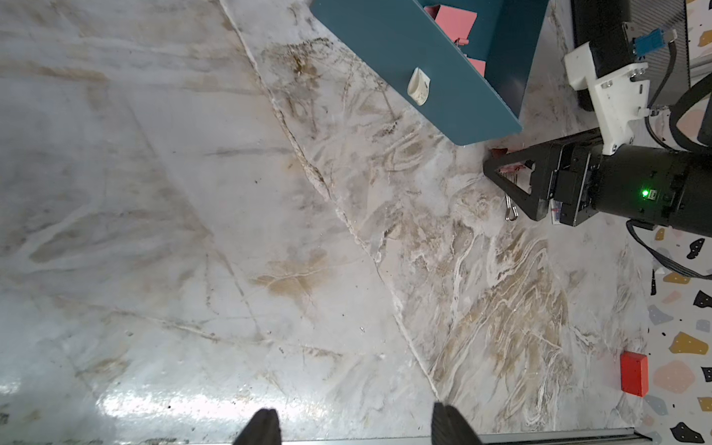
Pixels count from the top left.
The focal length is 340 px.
Prompt: What's the depth to the point at (64, 243)?
Response: 16.9 cm

Prompt: How far does the point at (64, 243) sit from the point at (511, 13)?
Response: 41.4 cm

Prompt: What's the camera depth reading for the point at (266, 356)?
Response: 22.4 cm

Prompt: I want to know how far the point at (511, 13) is from the camera.
Response: 35.3 cm

Prompt: Which is farther away in this picture, the point at (660, 437) or the point at (120, 313)?
Response: The point at (660, 437)

Prompt: What's the z-distance of the point at (319, 229) from the camera?
Response: 24.9 cm

